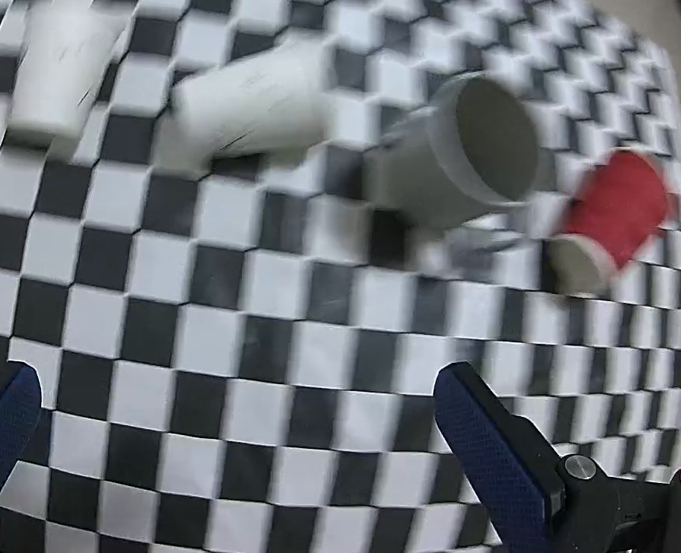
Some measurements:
How much distance separates the camera from the spot at column 371, row 225? (in millimetres) Roughly is fine.
=> About 344 millimetres.
Estimate depth: the spot at column 177, row 251. (in millimetres) Roughly is fine.
=> About 303 millimetres.
What distance separates the spot at column 157, row 121 from the camera? (in millimetres) Roughly is fine.
=> About 306 millimetres.
Give the 3D distance separating the spot at column 177, row 251 and the spot at column 461, row 15. (in millimetres) Roughly is fine.
=> About 342 millimetres.
In this picture, how far from the camera is the spot at column 142, row 230? (in millimetres) Roughly is fine.
=> About 297 millimetres.
At what distance from the camera does the spot at column 291, row 454 appear? (in millimetres) Roughly is fine.
=> About 314 millimetres.
